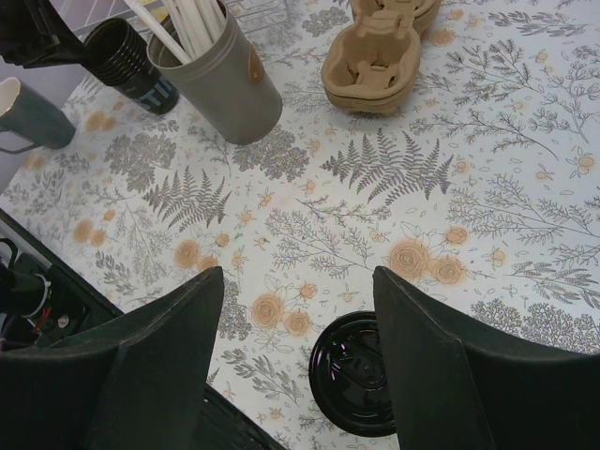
Input: how far r the fingers from the lid near (347, 372)
Use cm. A rough figure will do. Answer in a sentence.
Output: Distance is 17 centimetres.
